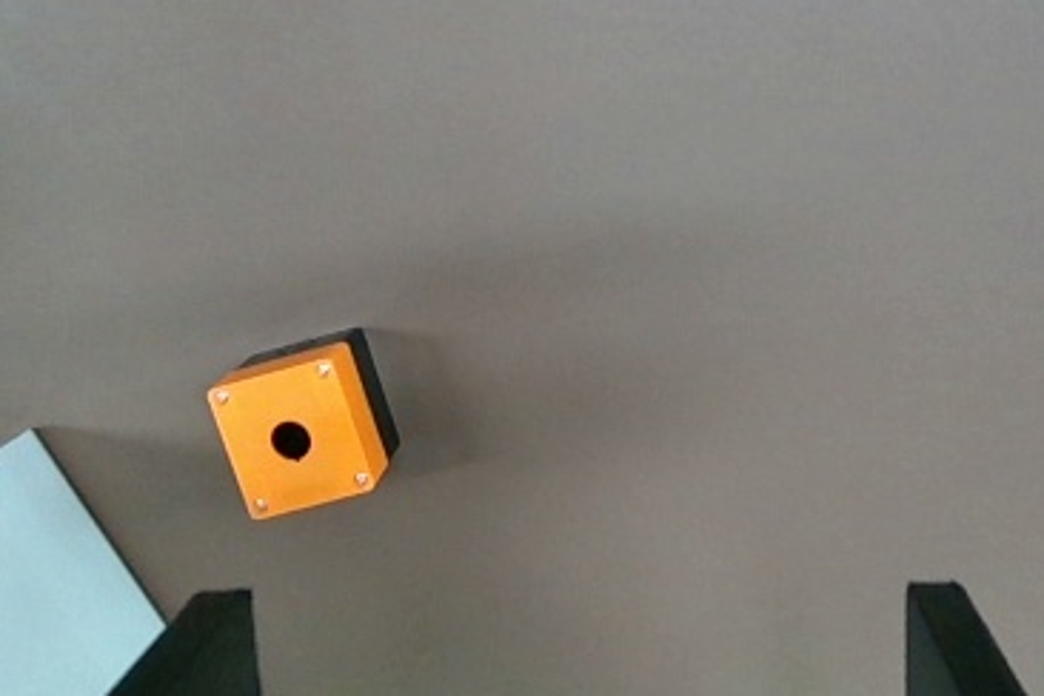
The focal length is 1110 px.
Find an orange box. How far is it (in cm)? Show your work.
Pixel: (300, 412)
Edges: (227, 450), (385, 399)
Apparent size = sqrt((385 - 227)^2 + (450 - 399)^2) = 166 px
True size ≈ 8.7 cm
Distance = focal length * true size / apparent size = 1110 * 8.7 / 166 = 58.2 cm
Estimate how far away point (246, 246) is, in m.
0.637
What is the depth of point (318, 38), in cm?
61.6
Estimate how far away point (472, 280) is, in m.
0.639
